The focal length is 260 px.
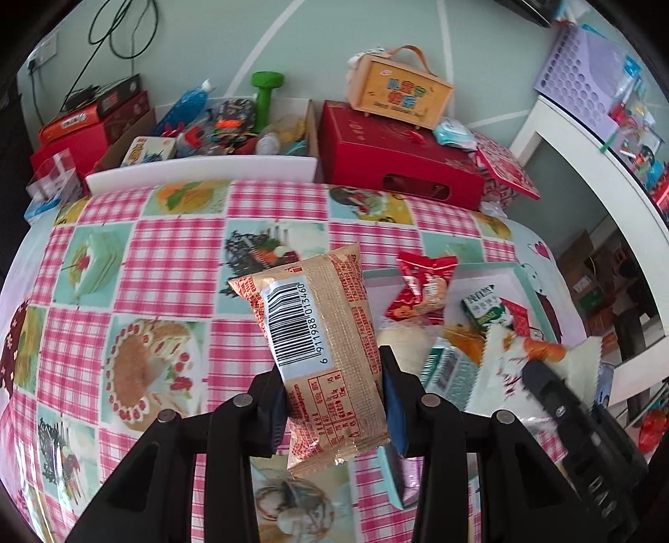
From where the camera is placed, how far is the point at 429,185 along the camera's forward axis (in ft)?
1.442

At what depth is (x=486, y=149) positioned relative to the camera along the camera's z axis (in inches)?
18.46

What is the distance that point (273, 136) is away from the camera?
0.375 meters

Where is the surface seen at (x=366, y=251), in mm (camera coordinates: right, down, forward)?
(39, -43, 301)

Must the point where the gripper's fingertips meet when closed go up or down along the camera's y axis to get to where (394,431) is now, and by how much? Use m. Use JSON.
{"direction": "down", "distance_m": 0.018}

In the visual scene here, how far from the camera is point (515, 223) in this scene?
1.447 feet

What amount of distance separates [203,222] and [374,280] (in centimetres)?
20.8

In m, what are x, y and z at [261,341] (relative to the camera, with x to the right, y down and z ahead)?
(-0.066, 0.050, 0.229)

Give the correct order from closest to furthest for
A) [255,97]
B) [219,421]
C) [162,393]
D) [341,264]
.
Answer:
1. [219,421]
2. [341,264]
3. [162,393]
4. [255,97]

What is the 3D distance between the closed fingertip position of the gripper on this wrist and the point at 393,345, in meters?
0.087

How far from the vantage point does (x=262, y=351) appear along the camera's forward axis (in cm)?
22.4

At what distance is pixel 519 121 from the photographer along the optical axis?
1.670ft

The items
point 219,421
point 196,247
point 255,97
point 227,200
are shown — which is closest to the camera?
point 219,421

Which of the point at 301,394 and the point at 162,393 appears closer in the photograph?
the point at 301,394

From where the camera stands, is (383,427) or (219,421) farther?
(383,427)

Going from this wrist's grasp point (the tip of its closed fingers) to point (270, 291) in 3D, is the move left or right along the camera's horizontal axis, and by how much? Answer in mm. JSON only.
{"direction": "left", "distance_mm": 25}

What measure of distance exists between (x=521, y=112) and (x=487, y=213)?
0.413m

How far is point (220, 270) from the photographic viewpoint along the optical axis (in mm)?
253

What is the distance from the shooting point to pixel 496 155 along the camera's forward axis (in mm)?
476

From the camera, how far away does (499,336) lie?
137 mm

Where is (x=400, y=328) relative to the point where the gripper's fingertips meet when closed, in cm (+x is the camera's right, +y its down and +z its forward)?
(5.5, -0.1, 7.5)

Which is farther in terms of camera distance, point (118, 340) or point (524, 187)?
point (524, 187)

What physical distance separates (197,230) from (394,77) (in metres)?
0.466

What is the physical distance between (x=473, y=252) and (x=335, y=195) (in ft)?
0.717

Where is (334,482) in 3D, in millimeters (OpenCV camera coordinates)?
(1, 167, 173)

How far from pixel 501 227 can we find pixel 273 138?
0.427 metres

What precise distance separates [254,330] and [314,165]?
0.246m
